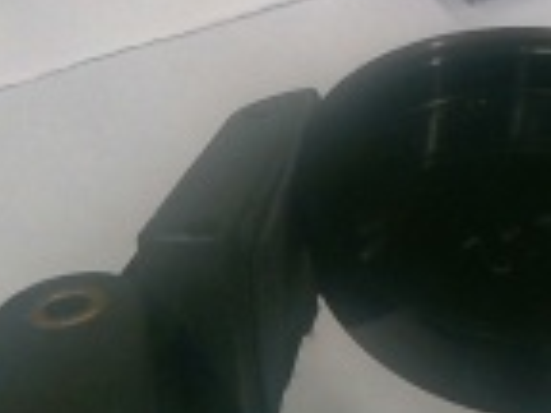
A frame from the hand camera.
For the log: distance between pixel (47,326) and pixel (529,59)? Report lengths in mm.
~73 millimetres

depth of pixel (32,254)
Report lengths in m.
~0.177 metres

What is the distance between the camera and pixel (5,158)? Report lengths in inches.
~7.5 inches

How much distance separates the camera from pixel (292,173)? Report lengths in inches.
~3.4 inches

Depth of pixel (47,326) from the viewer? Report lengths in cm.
~7.3 centimetres

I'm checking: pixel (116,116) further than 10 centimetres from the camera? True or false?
true

